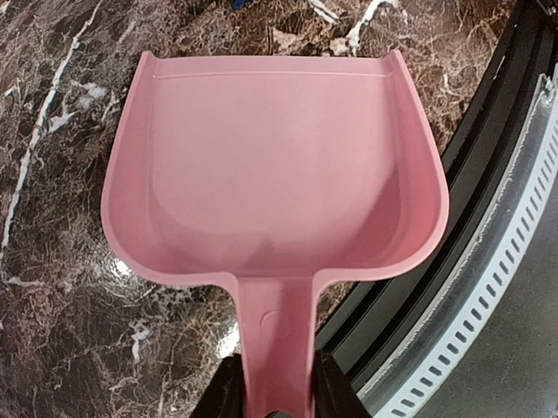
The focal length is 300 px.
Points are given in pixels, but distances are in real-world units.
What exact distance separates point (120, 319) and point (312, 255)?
12.0cm

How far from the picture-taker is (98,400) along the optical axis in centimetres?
15.4

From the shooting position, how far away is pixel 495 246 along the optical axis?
0.602 feet

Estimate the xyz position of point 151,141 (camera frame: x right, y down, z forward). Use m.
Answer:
(-0.060, -0.034, 0.139)

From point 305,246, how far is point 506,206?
177mm

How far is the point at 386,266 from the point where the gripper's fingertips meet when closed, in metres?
0.051

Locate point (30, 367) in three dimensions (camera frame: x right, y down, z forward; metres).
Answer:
(-0.174, 0.114, 0.146)

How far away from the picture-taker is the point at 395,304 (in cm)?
17.6

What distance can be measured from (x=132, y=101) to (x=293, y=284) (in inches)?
4.44

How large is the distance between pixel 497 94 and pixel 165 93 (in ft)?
0.796

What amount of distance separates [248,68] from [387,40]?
0.320 feet

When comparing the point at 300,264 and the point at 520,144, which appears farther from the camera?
the point at 520,144

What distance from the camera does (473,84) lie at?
177mm

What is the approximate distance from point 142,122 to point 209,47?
0.197 ft

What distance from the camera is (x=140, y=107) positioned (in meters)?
0.135

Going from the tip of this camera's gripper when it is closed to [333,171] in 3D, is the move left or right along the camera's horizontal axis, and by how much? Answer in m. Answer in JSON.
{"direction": "right", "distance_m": 0.026}

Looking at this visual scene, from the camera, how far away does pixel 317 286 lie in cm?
9.1

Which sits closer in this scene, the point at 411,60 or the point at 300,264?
the point at 300,264

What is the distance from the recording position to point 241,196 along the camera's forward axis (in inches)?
5.27

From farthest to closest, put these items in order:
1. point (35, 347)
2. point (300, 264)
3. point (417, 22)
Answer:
point (417, 22) → point (35, 347) → point (300, 264)

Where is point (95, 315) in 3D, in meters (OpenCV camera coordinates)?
(-0.107, 0.064, 0.152)

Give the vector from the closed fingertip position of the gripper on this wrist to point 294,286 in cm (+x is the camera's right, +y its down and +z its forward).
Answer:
(0.5, -2.9, 0.2)

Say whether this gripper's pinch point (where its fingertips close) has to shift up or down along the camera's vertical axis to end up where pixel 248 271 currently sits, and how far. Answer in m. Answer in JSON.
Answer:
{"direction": "up", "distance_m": 0.028}

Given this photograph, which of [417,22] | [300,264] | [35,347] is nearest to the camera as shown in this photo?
[300,264]

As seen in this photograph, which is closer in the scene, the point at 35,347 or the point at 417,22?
the point at 35,347

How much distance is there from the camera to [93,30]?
142 millimetres

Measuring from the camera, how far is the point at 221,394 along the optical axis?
0.066 meters
